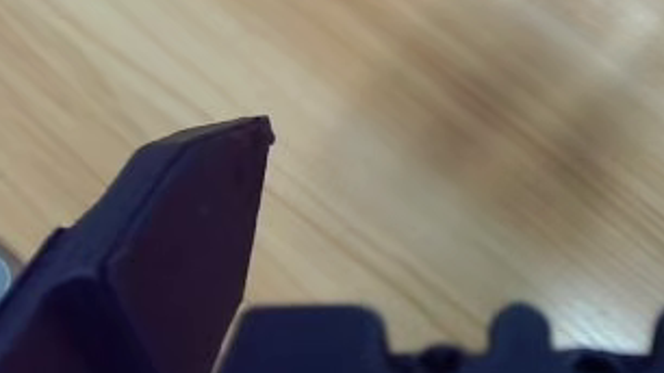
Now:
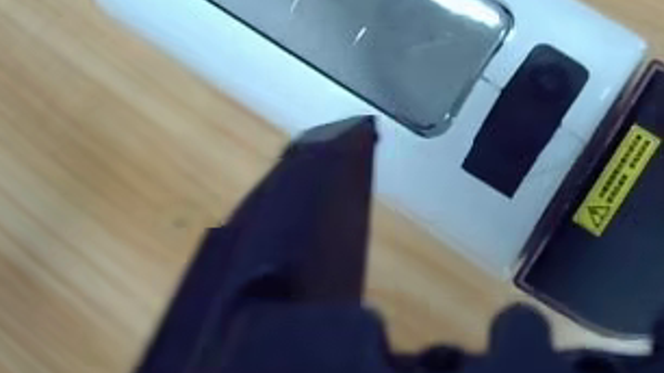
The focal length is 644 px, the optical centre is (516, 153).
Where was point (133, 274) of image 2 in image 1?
out of view
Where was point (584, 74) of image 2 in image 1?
out of view
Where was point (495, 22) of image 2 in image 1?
out of view
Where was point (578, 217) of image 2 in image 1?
out of view
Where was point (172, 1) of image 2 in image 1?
out of view
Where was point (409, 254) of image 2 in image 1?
out of view
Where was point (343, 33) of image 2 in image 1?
out of view
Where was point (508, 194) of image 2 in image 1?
out of view
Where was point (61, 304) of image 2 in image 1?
out of view
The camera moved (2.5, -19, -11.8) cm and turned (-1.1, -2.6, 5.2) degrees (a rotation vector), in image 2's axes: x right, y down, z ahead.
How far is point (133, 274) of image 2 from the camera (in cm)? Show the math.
Match in image 1: out of view, so can't triangulate
Depth ≈ 42.5 cm
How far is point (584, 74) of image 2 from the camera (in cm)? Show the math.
Match in image 1: out of view, so can't triangulate
Depth ≈ 20.5 cm
